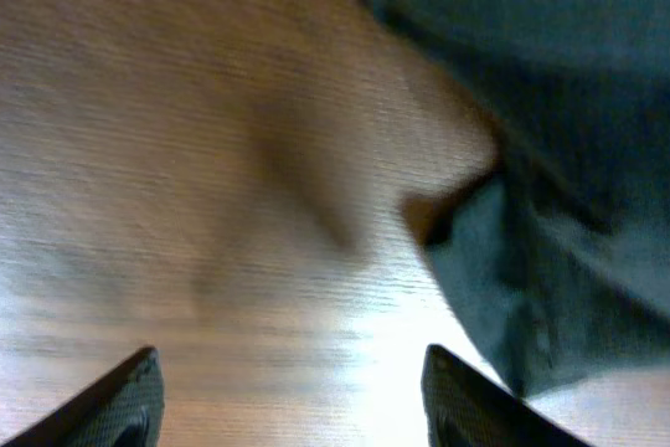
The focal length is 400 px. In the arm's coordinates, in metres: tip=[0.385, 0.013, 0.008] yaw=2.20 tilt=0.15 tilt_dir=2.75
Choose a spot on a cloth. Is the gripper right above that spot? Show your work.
Cloth: pixel (568, 212)
Going straight down, the gripper lands at: (283, 318)
Offset right in the picture ≈ 0.081 m
Offset up in the picture ≈ 0.029 m
Picture right, in the arm's axes = (cos(yaw), sin(yaw)) = (cos(2.20), sin(2.20)) = (-0.589, 0.808)
Picture up, in the arm's axes = (-sin(yaw), cos(yaw)) = (-0.808, -0.589)
Move = offset right * picture right + offset up * picture up = 0.081 * (-0.589, 0.808) + 0.029 * (-0.808, -0.589) = (-0.071, 0.048) m
Target = tip + move = (0.385, 0.013) + (-0.071, 0.048) = (0.314, 0.061) m
Distance to move = sqrt((-0.071)^2 + 0.048^2) = 0.086 m
Lined up (within 0.02 m)? 0.086 >= 0.02, so no
